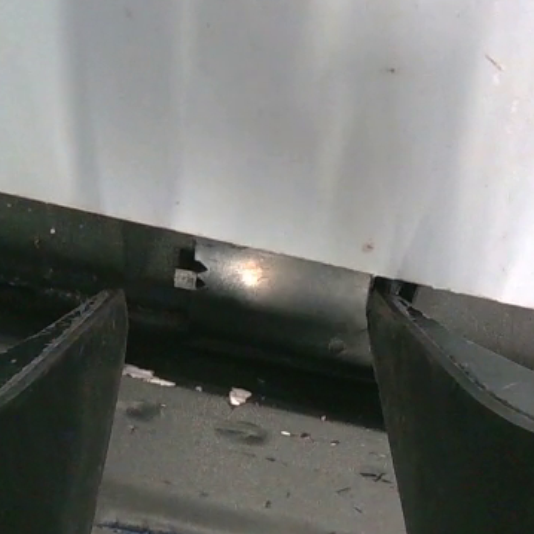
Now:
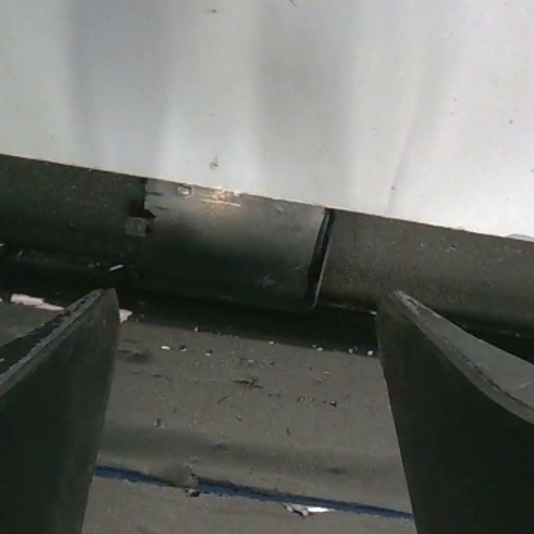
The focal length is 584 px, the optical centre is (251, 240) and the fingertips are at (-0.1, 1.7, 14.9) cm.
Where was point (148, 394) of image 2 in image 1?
[259, 476]
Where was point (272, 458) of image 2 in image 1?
out of view
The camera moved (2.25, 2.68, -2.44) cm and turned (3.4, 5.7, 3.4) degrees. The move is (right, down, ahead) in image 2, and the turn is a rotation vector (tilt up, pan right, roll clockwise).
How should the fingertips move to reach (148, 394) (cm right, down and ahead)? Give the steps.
In image 1: (259, 476)
Lens distortion: small
Without the rotation = (259, 476) rotated by (-3.4, -5.7, -3.4) degrees = (216, 519)
Shift in y = 519 - 394 = 125 px
Pixels from centre = 519 - 240 = 279 px
Depth = (focal length * move down - pixels from centre * move ahead) / shift = (584 * 2.68 - 279 * (-2.44)) / 125 = (1565.12 - (-680.76)) / 125 = 2245.88 / 125 = 18.0 cm
Right of the camera = (x - centre x) * depth / focal length = (148 - 251) * 18.0 / 584 = -3.2 cm
Down from the camera = (y - centre y) * depth / focal length = (394 - 240) * 18.0 / 584 = 4.7 cm
From the fingertips = (right, down, depth) - fingertips = (-3.2, 4.7, 18.0) - (-0.1, 1.7, 14.9) = (-3.1, 3.0, 3.1) cm
Between the fingers? no
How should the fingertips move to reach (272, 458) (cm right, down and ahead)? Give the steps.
In image 1: out of view, so can't triangulate
Depth by eye ≈ 18.8 cm
Right of the camera = (x - centre x) * depth / focal length = (272 - 251) * 18.8 / 584 = 0.7 cm
Down from the camera = (y - centre y) * depth / focal length = (458 - 240) * 18.8 / 584 = 7.0 cm
From the fingertips = (right, down, depth) - fingertips = (0.7, 7.0, 18.8) - (-0.1, 1.7, 14.9) = (0.8, 5.3, 3.9) cm
Between the fingers? no
